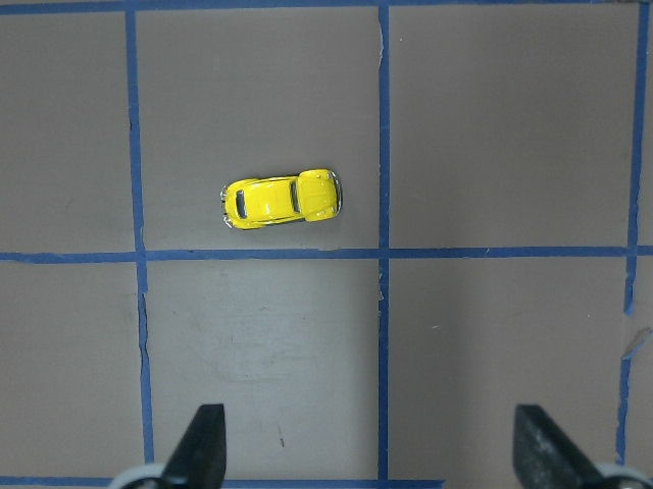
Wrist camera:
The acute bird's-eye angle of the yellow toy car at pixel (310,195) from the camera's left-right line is 8°.
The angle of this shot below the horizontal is 84°.
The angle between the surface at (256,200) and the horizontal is 8°.
